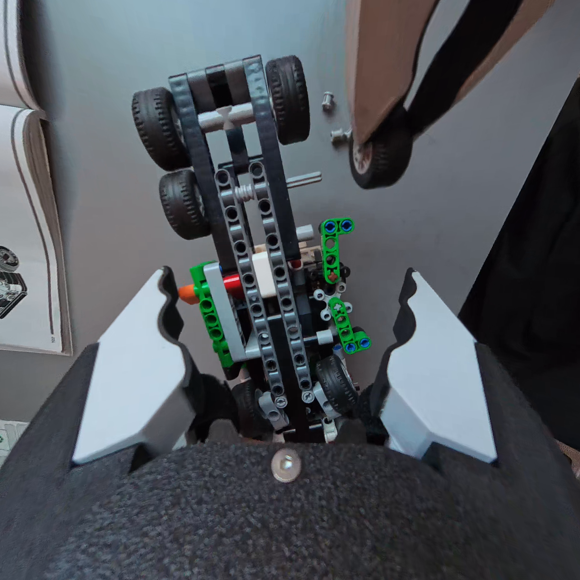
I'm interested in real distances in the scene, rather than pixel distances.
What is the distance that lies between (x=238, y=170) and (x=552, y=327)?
354 mm

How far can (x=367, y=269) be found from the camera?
0.21 m

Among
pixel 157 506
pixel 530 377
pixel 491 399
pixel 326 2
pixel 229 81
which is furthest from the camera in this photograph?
pixel 530 377

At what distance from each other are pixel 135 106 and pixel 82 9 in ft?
0.49

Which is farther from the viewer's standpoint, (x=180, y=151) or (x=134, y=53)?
(x=134, y=53)

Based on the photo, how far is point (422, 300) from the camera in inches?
3.95

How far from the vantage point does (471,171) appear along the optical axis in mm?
193

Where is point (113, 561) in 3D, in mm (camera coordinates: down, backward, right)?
(42, -39, -27)

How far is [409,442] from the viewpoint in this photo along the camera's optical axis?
62mm

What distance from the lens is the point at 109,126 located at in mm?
183

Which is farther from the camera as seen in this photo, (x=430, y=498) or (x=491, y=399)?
(x=491, y=399)

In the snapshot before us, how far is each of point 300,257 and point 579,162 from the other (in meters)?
0.34

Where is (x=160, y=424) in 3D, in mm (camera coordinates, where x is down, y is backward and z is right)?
(33, -62, -32)

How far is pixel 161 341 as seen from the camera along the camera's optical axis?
0.08 m

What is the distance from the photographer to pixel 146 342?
0.08 meters

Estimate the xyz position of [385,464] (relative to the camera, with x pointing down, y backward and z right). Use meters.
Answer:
(0.035, -0.050, 0.019)

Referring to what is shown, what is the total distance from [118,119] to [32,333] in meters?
0.19

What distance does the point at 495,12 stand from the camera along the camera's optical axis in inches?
2.53

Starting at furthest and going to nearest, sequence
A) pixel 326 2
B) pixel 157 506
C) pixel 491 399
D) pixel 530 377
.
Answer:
pixel 530 377
pixel 326 2
pixel 491 399
pixel 157 506

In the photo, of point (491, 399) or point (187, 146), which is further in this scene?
point (187, 146)

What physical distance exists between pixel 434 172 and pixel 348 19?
162mm

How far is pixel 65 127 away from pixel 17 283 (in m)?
0.13

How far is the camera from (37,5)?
165 mm
